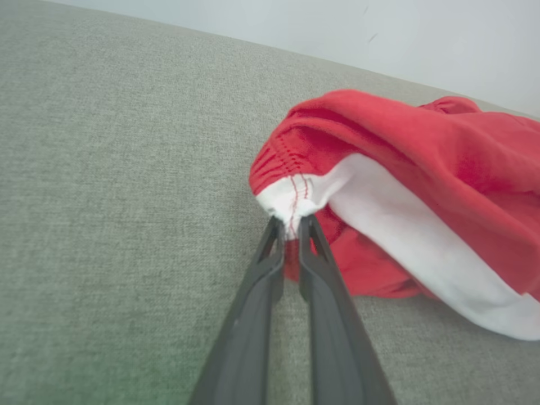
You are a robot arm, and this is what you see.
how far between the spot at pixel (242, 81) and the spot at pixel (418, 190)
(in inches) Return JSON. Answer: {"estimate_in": 6.5}
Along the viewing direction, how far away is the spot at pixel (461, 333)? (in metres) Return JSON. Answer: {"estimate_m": 0.123}
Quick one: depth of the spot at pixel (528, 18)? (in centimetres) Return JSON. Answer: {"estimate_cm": 44.7}
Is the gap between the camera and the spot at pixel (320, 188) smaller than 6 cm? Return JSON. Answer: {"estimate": false}
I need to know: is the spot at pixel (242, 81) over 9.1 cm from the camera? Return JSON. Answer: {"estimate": true}
